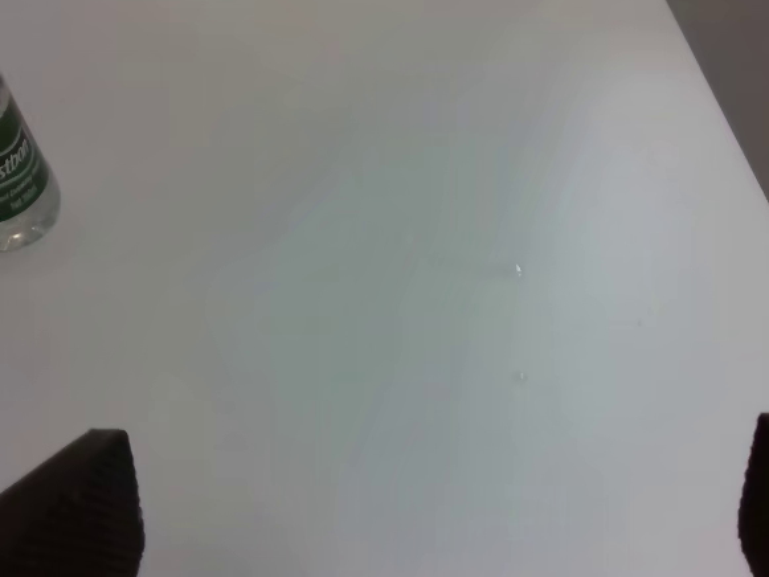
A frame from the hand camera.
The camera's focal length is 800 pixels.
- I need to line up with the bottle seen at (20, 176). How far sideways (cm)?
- Left by 18.7 centimetres
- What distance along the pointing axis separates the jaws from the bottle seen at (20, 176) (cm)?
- 28.6 centimetres
